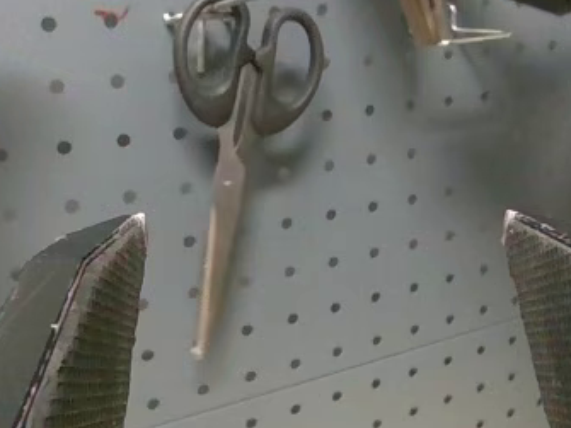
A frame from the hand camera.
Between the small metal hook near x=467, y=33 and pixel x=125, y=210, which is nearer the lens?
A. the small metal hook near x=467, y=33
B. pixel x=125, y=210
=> B. pixel x=125, y=210
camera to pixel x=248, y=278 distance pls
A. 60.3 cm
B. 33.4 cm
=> B. 33.4 cm
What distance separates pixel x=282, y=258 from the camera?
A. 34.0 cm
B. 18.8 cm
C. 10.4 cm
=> A. 34.0 cm
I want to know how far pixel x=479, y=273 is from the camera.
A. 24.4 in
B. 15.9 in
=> B. 15.9 in
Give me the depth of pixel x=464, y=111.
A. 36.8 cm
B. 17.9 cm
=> A. 36.8 cm
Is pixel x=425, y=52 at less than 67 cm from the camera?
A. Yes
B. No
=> A. Yes
